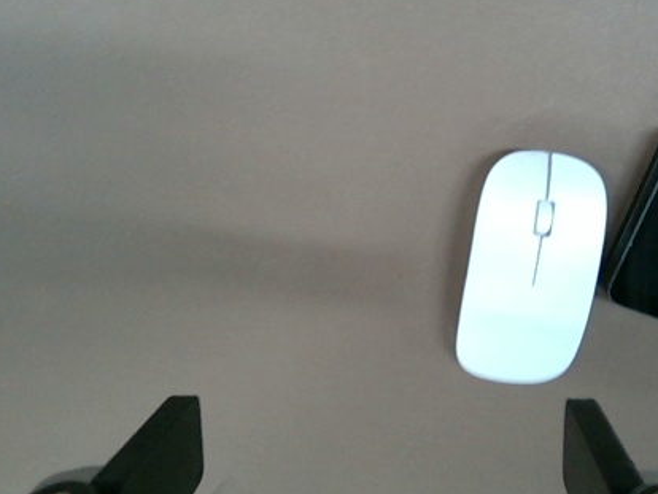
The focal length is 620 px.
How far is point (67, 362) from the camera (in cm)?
30.1
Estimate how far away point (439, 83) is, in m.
0.270
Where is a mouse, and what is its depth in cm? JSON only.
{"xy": [533, 264], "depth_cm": 26.7}
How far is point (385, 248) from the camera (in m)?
0.288
